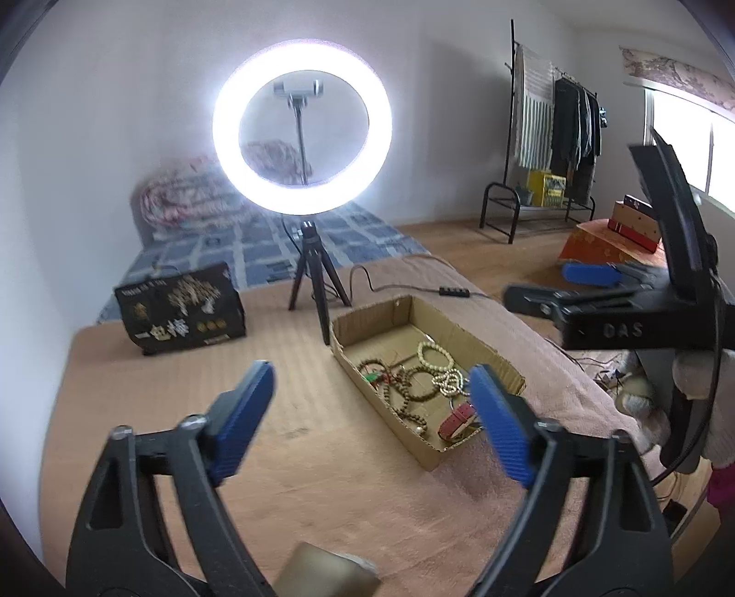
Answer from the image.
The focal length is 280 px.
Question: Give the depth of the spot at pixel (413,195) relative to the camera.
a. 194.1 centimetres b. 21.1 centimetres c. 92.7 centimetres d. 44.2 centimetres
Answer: a

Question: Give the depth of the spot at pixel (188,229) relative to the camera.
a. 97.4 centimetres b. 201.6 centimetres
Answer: a

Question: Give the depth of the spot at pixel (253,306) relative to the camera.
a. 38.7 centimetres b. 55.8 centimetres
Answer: b

